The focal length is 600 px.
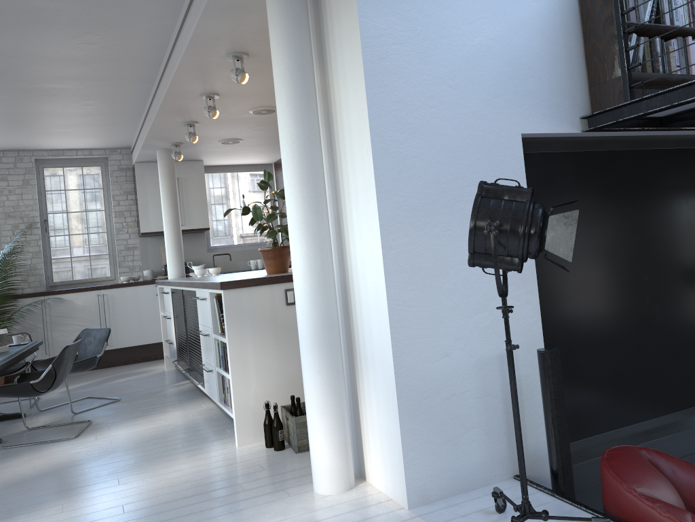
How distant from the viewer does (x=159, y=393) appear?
6558mm

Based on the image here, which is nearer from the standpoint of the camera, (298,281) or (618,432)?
(298,281)

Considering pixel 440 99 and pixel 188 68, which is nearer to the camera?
pixel 440 99

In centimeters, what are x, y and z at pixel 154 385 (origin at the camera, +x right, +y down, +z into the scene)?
(-225, 174, 702)

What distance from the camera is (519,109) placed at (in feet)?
11.4

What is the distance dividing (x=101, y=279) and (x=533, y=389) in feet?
25.2

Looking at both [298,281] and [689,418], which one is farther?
[689,418]

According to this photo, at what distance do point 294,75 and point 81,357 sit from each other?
15.2 ft

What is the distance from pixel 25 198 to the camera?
29.2 ft

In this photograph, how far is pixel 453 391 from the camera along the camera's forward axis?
3.18 meters

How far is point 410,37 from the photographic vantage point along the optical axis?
321 cm

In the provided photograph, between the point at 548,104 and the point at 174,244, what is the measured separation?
6.04m

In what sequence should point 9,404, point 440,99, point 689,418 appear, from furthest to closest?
point 9,404, point 689,418, point 440,99

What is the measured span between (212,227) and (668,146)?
24.5 ft

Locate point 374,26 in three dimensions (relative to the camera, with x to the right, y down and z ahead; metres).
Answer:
(0.14, -1.09, 3.12)

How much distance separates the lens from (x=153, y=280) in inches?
354

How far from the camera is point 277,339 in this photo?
4522mm

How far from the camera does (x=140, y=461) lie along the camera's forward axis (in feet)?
13.9

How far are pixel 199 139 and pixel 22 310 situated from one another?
129 inches

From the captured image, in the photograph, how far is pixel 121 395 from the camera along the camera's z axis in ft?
21.7

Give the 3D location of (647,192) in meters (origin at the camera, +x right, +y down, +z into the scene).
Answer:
(2.00, -0.29, 4.02)

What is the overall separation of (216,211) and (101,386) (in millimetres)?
3688

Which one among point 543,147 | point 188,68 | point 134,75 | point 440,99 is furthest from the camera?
point 134,75
